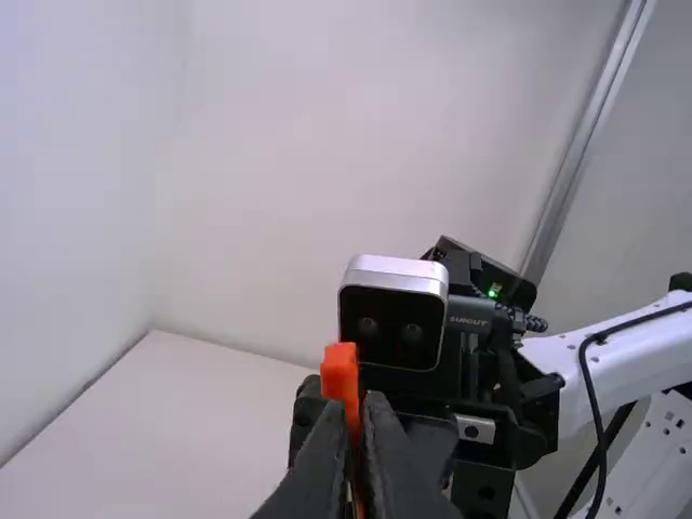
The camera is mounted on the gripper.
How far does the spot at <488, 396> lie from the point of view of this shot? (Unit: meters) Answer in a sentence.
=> The spot at <488, 396> lies at roughly 0.271 m from the camera.
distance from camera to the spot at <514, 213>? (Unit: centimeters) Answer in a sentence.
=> Measured from the camera, the spot at <514, 213> is 90.2 cm away.
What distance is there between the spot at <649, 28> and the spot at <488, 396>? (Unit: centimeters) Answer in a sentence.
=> The segment joining the spot at <649, 28> and the spot at <488, 396> has a length of 87.4 cm.
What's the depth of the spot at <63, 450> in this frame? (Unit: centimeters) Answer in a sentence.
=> The spot at <63, 450> has a depth from the camera of 60.6 cm.
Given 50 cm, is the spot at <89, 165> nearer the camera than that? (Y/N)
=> N
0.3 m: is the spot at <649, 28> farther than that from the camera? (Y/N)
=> Y
